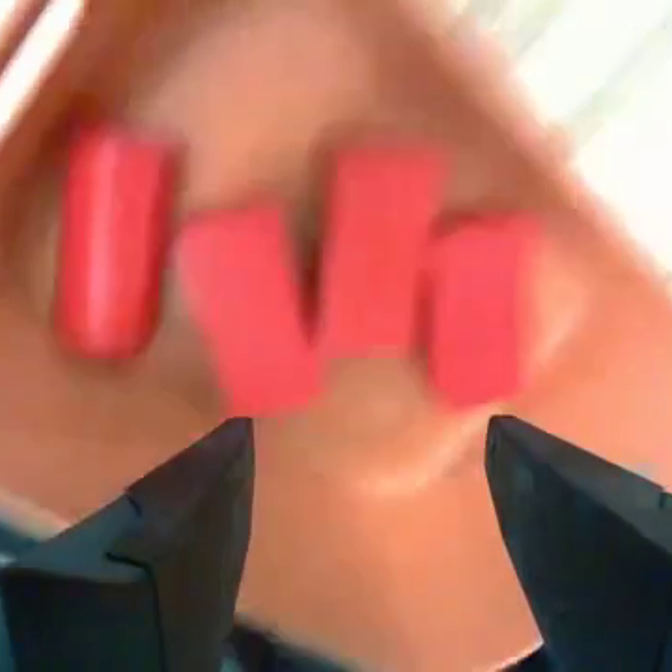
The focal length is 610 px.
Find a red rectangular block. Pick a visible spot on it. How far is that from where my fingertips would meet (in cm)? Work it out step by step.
Where the fingertips would meet: at (369, 448), depth ≈ 11.0 cm
Red rectangular block: at (389, 176), depth ≈ 16.4 cm
Forward = object depth − fingertip depth = 16.4 − 11.0 = 5.4 cm
Right of the fingertips ≈ 1.1 cm
Down from the fingertips ≈ -6.4 cm
Total distance = √(forward² + right² + down²) = √(5.4² + 1.1² + (-6.4)²) = 8.4 cm
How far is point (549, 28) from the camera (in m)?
0.183
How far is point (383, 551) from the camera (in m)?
0.212
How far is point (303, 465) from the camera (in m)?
0.221
